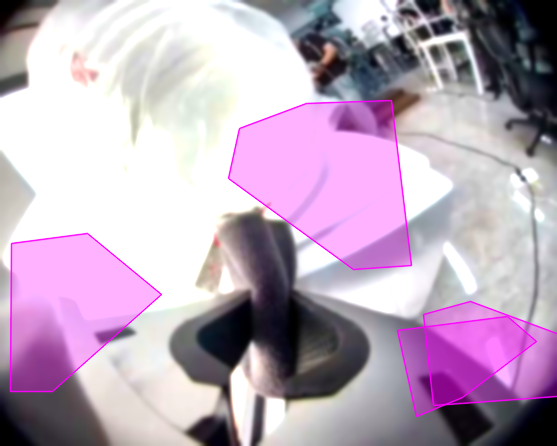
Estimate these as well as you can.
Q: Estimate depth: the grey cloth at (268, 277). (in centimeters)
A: 9.1
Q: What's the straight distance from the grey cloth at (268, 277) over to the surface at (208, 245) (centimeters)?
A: 69.9
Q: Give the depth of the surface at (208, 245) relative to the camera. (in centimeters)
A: 68.9
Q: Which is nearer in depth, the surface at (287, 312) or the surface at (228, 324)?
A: surface at (228, 324)
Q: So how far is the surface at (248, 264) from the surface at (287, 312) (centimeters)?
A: 4.4
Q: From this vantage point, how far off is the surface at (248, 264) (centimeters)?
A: 9.2
